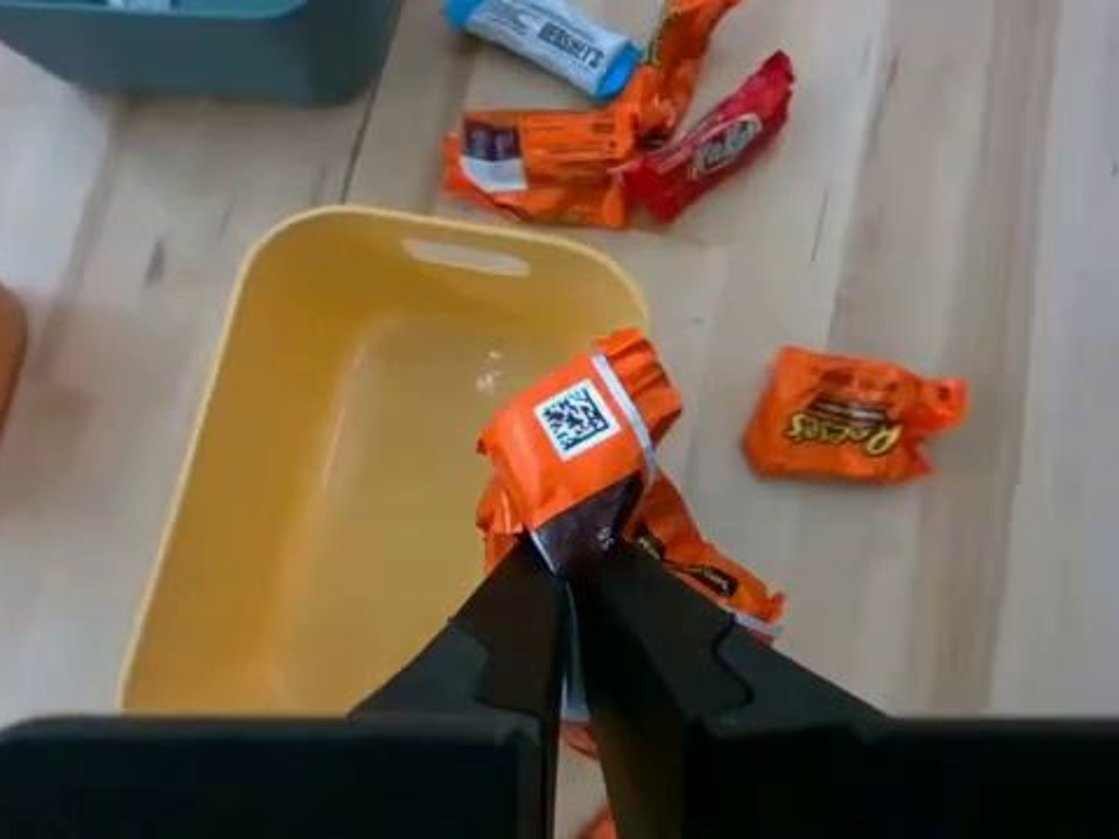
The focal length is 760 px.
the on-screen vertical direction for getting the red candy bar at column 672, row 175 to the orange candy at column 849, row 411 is down
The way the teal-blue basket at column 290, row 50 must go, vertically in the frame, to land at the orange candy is down.
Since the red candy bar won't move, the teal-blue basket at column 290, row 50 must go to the right in the image to meet it.
